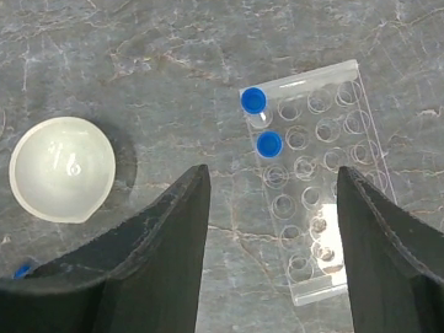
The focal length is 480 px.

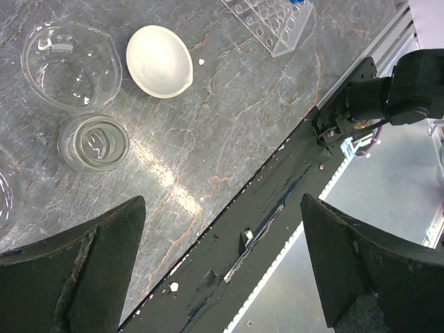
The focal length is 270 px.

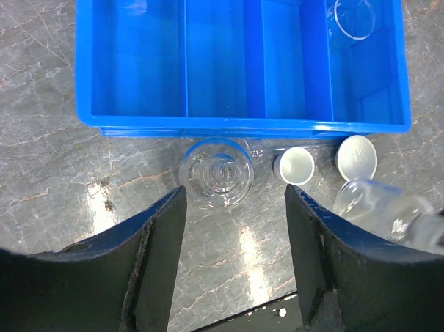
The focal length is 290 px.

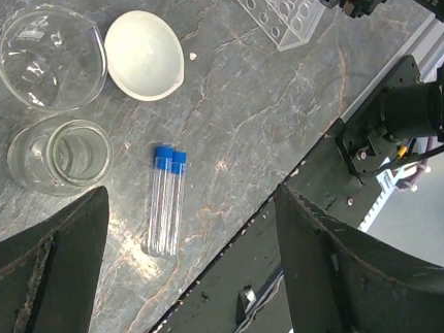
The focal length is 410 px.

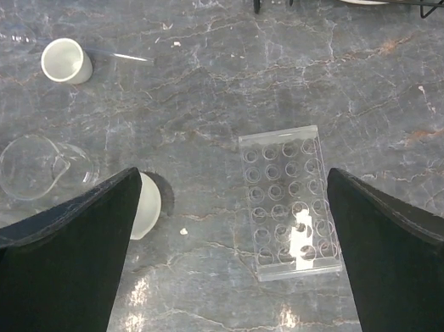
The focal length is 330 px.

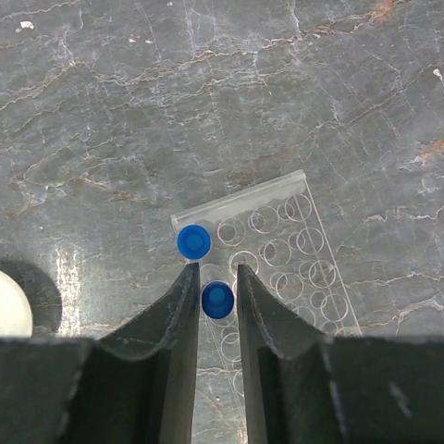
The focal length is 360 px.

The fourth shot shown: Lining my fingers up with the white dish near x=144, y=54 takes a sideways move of 1.4 inches to the left.
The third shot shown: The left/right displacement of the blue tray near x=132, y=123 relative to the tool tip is 3.4 inches to the left.
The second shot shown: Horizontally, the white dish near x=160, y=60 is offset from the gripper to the left.
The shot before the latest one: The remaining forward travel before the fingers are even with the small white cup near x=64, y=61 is 7.9 inches.
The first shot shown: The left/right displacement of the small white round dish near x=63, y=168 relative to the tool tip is 5.3 inches to the left.
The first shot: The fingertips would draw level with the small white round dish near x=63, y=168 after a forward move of 3.5 inches.
